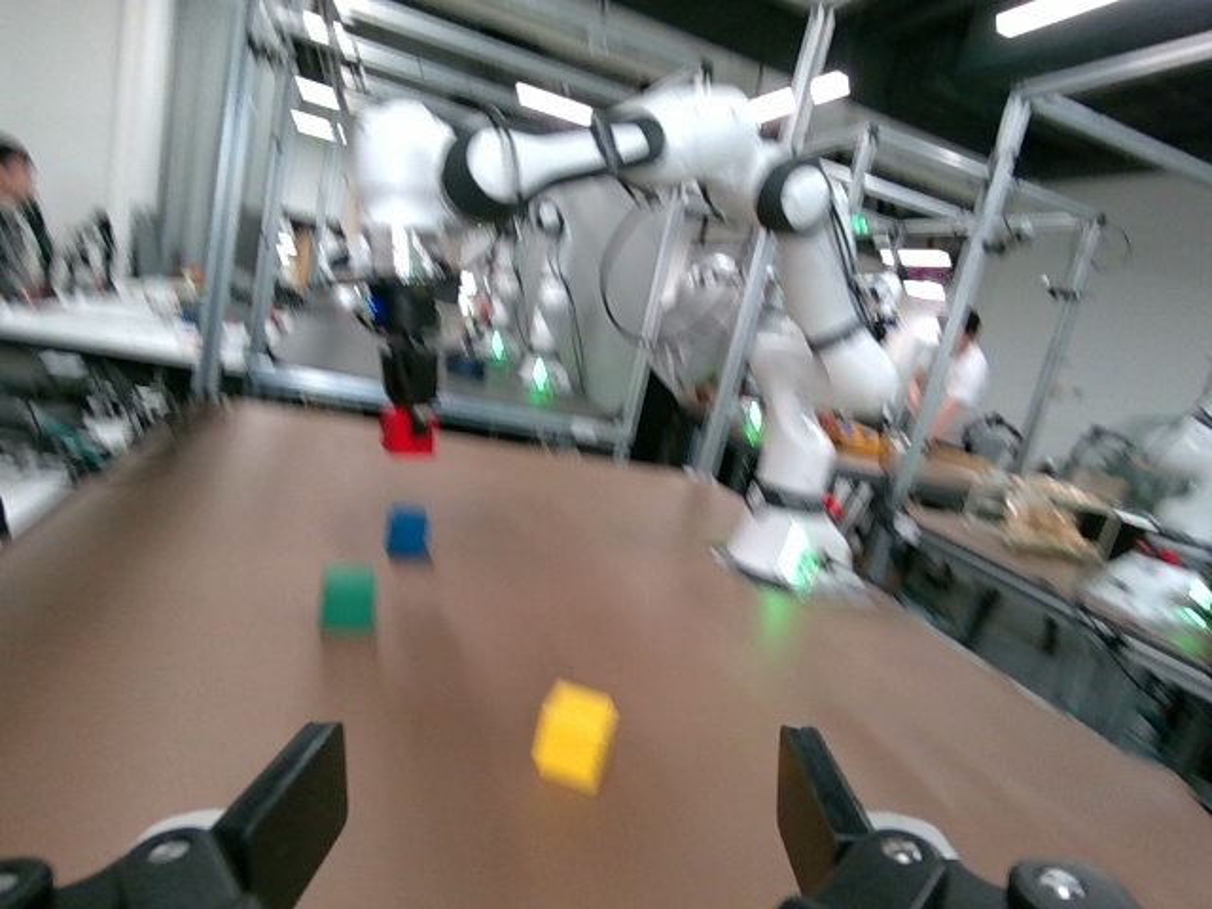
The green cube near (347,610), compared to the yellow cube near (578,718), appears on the left side in the image.
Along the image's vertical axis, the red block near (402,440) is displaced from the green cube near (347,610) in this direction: up.
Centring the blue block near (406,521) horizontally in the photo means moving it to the right.
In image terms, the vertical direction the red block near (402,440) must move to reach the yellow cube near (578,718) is down.
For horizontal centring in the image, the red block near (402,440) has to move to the right.
